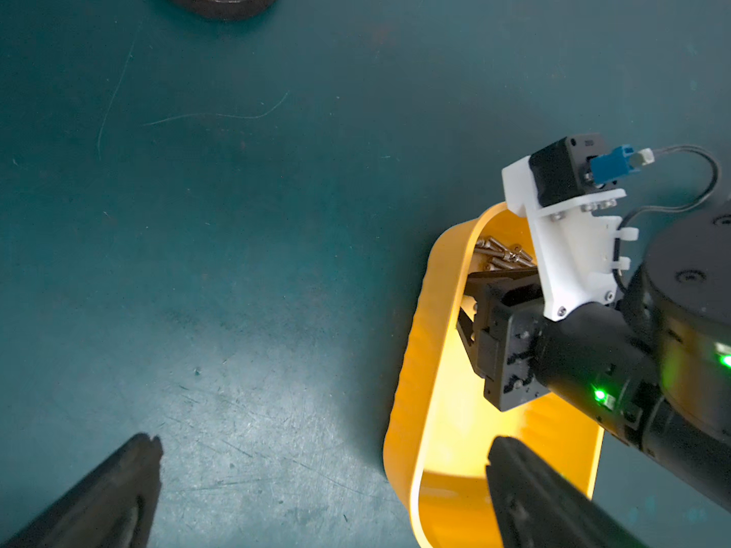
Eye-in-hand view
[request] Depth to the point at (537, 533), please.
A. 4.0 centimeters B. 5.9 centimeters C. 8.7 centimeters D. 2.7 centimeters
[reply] C.
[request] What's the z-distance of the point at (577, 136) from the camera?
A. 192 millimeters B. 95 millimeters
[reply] A.
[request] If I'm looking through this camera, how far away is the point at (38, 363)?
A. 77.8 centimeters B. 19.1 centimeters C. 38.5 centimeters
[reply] B.
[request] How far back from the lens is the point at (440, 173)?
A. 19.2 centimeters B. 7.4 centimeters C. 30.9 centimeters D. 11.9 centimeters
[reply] C.
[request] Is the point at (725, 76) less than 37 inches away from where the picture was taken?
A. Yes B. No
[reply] A.
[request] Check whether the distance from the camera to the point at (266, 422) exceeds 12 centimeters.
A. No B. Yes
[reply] B.
